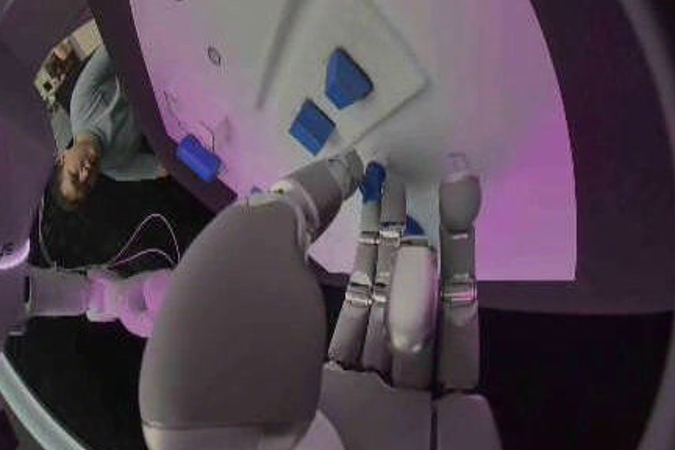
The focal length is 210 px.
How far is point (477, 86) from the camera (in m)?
0.065
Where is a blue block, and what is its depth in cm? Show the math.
Location: (347, 82)
Endpoints: (328, 65), (359, 99)
Size in pixels = √((359 - 328)² + (99 - 65)²) = 46 px
Actual size ≈ 1.9 cm
Distance = focal length · actual size / size in pixels = 210 · 1.9 / 46 = 8.7 cm
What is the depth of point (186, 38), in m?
0.110
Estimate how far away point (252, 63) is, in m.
0.110
